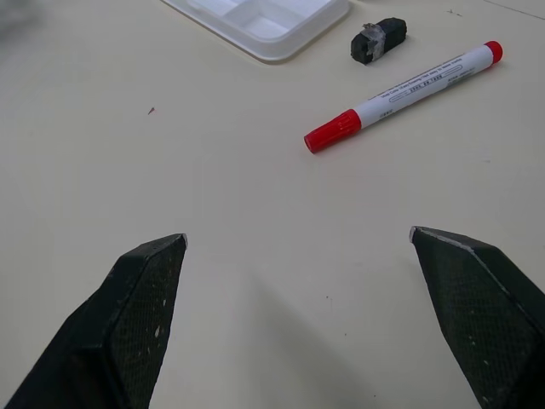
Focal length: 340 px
need width of the red marker @ (400, 94) Answer: 0.6 inches
I'd like the real length of the red marker @ (400, 94), please. Answer: 5.4 inches
